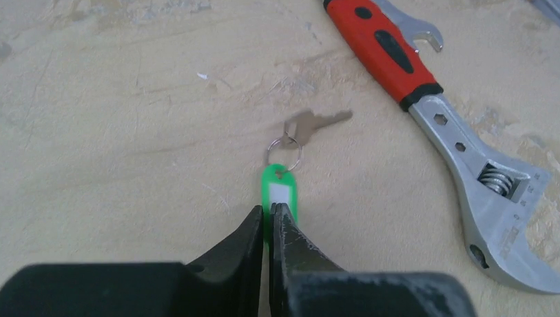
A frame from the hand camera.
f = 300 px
Operator: Which one is closer to the lens, the surface at <511, 162> or the surface at <387, 78>, in this image?
Robot: the surface at <511, 162>
Operator: Give an estimate of the distance between the surface at <511, 162> and the surface at <178, 226>.
Robot: approx. 187 mm
Operator: How far into the scene is the surface at <487, 161>, counting from the camera?
Robot: approx. 165 mm
Operator: How far back from the lens is the surface at <12, 27>?
Robot: approx. 207 mm
Operator: what's the real distance the surface at <387, 78> to the surface at <235, 21>
Robot: approx. 119 mm
